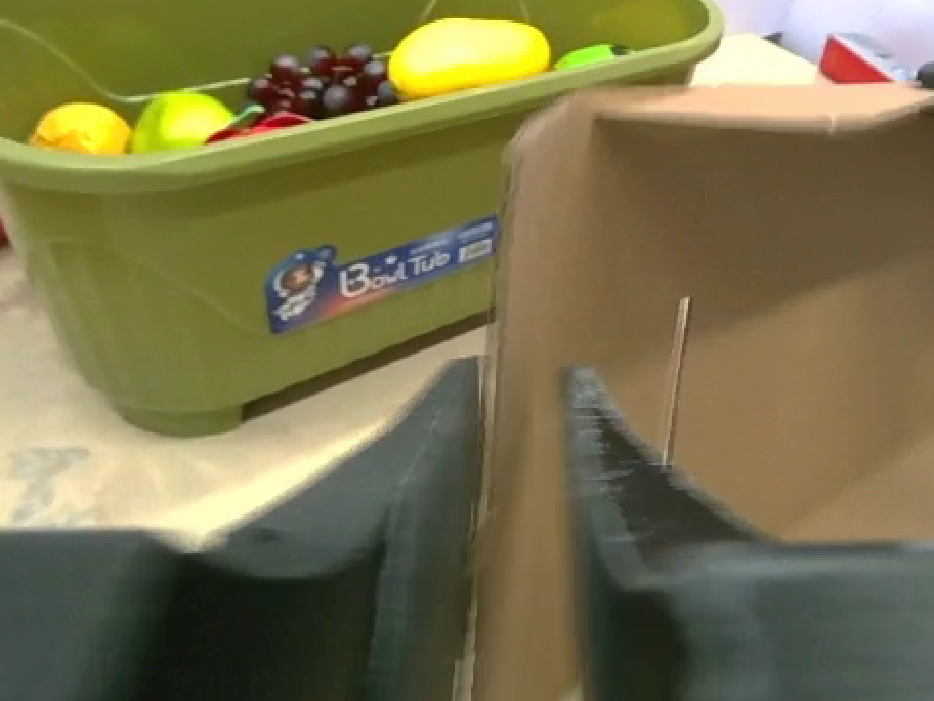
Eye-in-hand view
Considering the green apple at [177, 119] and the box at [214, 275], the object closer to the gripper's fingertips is the box.
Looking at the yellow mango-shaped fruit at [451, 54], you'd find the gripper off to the right in this shot.
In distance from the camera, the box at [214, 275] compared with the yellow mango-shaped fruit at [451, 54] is closer.
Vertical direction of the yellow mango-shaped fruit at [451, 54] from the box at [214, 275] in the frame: up
